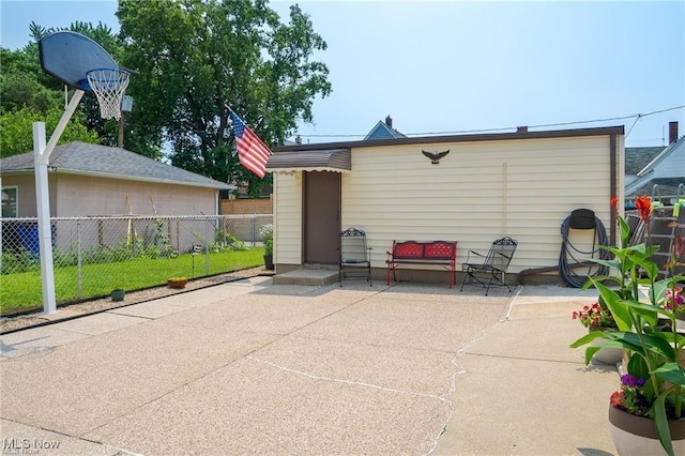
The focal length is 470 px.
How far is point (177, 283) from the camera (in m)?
8.680
